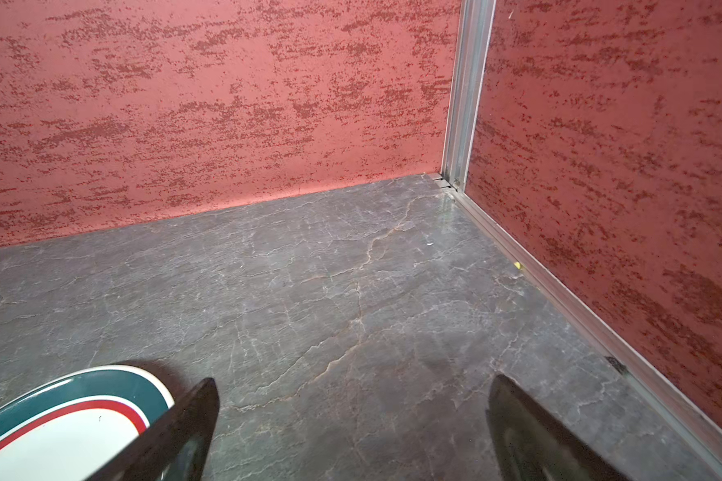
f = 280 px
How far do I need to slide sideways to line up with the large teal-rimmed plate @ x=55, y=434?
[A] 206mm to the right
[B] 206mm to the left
B

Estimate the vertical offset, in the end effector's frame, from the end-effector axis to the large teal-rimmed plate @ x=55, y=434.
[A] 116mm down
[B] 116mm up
A

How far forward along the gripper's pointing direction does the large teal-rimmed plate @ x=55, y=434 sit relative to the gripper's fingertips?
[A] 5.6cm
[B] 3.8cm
A

